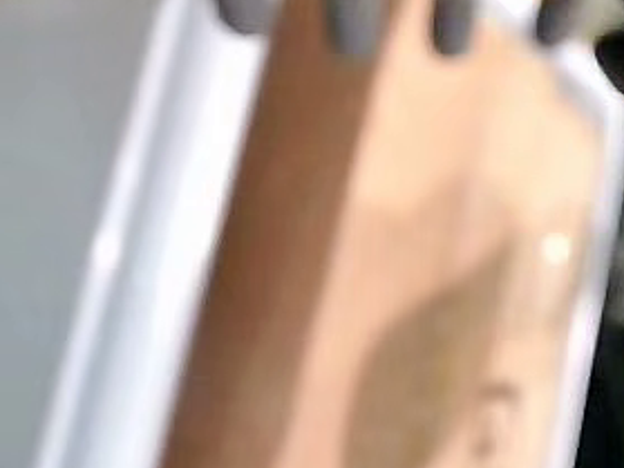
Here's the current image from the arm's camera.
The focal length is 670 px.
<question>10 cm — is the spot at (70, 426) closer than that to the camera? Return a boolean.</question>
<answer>False</answer>
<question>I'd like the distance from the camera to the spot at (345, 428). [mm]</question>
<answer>About 261 mm.</answer>
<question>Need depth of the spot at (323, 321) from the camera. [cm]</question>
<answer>23.8 cm or so.</answer>
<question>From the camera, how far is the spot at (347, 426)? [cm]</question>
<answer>Close to 26.2 cm.</answer>
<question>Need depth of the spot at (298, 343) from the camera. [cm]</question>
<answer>23.9 cm from the camera.</answer>
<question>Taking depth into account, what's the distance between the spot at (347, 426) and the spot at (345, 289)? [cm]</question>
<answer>It comes to 5.6 cm.</answer>
